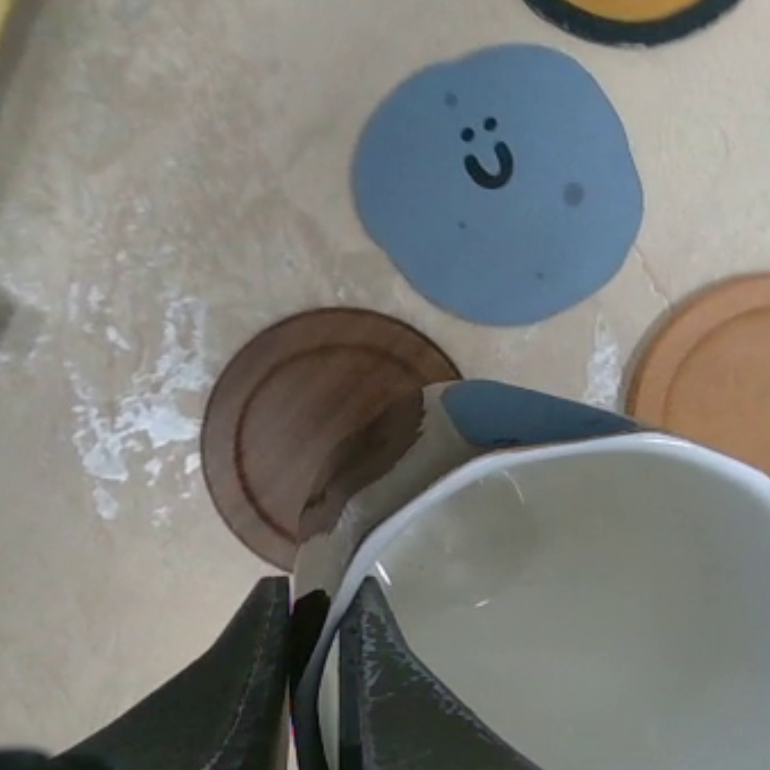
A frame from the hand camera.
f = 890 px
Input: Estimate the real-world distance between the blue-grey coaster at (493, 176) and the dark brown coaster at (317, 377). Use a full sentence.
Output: Between the blue-grey coaster at (493, 176) and the dark brown coaster at (317, 377), the distance is 0.083 m.
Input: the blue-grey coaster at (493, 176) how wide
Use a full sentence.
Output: To fit around the blue-grey coaster at (493, 176), the fingers should spread 0.084 m.
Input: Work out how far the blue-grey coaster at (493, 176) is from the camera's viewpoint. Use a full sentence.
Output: As far as I can tell, the blue-grey coaster at (493, 176) is 0.274 m from the camera.
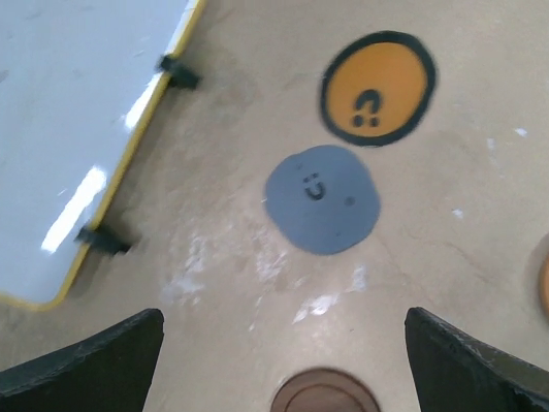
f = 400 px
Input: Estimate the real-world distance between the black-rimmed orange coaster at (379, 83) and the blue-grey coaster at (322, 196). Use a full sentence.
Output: Between the black-rimmed orange coaster at (379, 83) and the blue-grey coaster at (322, 196), the distance is 0.095 m.
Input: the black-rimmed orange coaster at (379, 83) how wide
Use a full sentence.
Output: To fit around the black-rimmed orange coaster at (379, 83), the fingers should spread 0.081 m.
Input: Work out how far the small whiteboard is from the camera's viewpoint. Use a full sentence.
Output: As far as I can tell, the small whiteboard is 0.290 m from the camera.
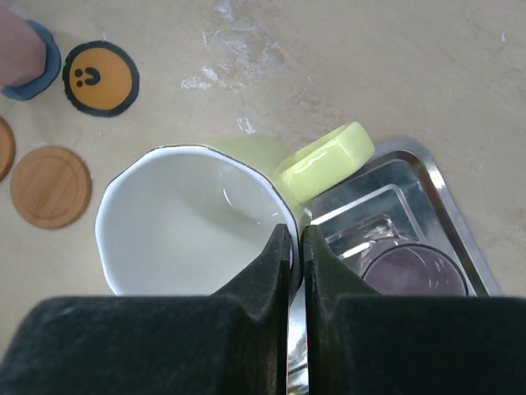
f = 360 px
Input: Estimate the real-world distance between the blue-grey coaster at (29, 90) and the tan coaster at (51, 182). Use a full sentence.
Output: Between the blue-grey coaster at (29, 90) and the tan coaster at (51, 182), the distance is 0.108 m.
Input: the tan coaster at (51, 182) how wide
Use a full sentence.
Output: To fit around the tan coaster at (51, 182), the fingers should spread 0.092 m.
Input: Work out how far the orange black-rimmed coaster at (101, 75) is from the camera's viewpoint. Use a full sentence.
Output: As far as I can tell, the orange black-rimmed coaster at (101, 75) is 0.398 m from the camera.
